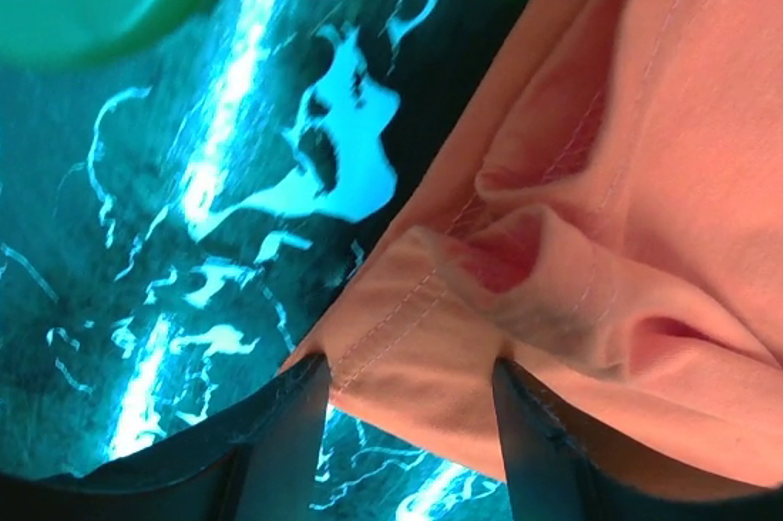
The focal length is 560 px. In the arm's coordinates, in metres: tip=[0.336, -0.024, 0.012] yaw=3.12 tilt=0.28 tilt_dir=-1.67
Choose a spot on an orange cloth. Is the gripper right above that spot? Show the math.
Orange cloth: pixel (635, 221)
Going straight down, the gripper lands at: (407, 371)
Offset right in the picture ~ 0.052 m
Offset up in the picture ~ 0.045 m
Picture right, in the arm's axes = (cos(yaw), sin(yaw)) = (cos(3.12), sin(3.12)) = (-1.000, 0.022)
Picture up, in the arm's axes = (-sin(yaw), cos(yaw)) = (-0.022, -1.000)
Move = offset right * picture right + offset up * picture up = 0.052 * (-1.000, 0.022) + 0.045 * (-0.022, -1.000) = (-0.053, -0.044) m
Goal = tip + move = (0.336, -0.024) + (-0.053, -0.044) = (0.283, -0.068) m
Length of the move = sqrt((-0.053)**2 + (-0.044)**2) = 0.069 m
Lined up (within 0.02 m)? 0.069 >= 0.02, so no
